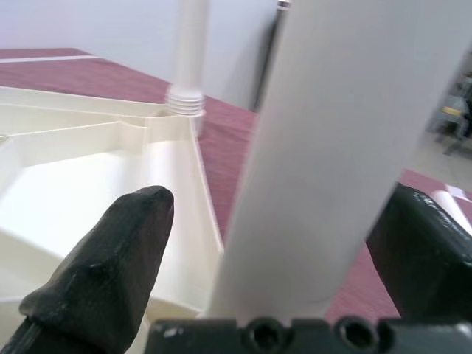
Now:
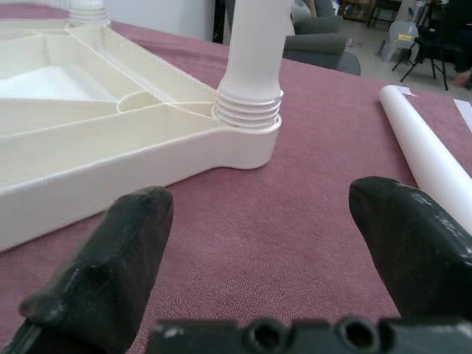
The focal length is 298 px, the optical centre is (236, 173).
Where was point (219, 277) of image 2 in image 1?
out of view
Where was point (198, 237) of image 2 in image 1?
out of view
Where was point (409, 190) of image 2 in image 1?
on the gripper
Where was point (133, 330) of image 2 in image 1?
on the gripper
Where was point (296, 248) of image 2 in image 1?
out of view
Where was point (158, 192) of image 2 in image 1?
on the gripper
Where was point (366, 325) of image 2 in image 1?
on the gripper
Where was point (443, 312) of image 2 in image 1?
on the gripper
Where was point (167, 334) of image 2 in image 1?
on the gripper
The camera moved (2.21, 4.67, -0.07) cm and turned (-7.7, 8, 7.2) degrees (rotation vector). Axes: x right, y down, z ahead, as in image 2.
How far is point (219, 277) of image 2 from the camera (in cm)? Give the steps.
Same point in image 1: out of view, so can't triangulate
Depth by eye ≈ 15.7 cm
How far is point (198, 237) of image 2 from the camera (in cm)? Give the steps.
Same point in image 1: out of view, so can't triangulate
Depth by eye ≈ 17.7 cm
